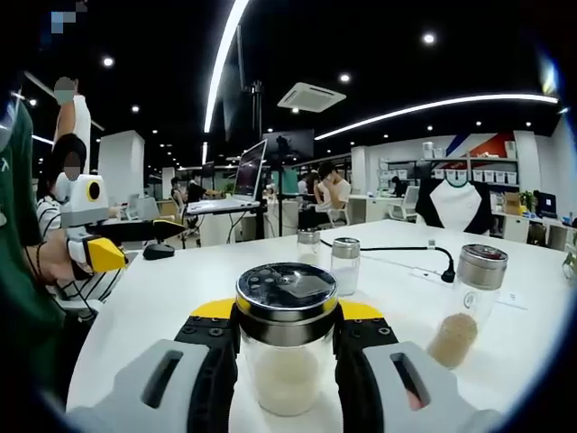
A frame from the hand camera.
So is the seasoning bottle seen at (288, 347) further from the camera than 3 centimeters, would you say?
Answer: Yes.
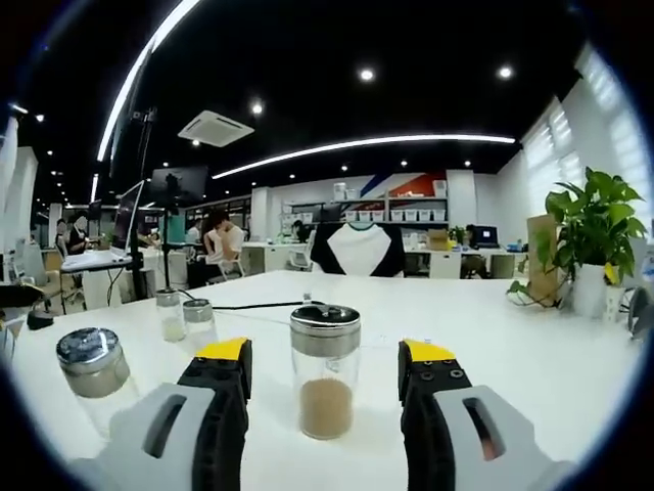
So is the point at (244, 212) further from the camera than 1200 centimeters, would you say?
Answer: No.
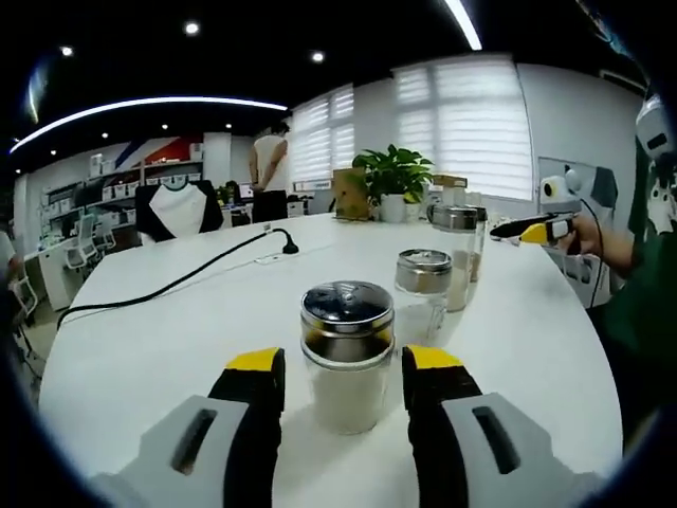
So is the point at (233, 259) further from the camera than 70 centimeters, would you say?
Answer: No.
